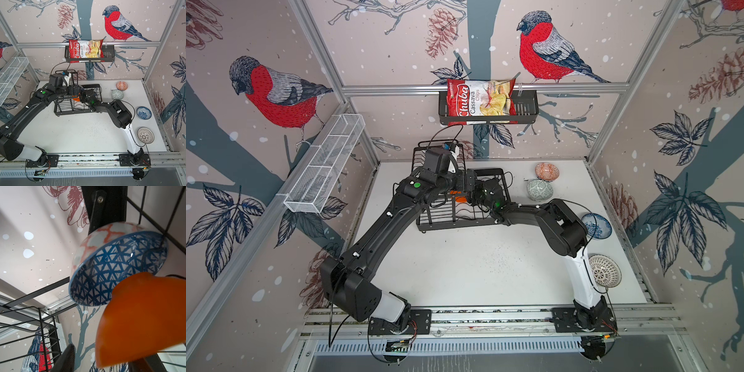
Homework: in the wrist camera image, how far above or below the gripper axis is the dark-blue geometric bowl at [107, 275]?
Approximately 2 cm up.
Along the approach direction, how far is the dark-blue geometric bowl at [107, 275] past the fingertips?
The dark-blue geometric bowl at [107, 275] is 9 cm ahead.
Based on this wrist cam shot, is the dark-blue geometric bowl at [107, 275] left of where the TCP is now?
no
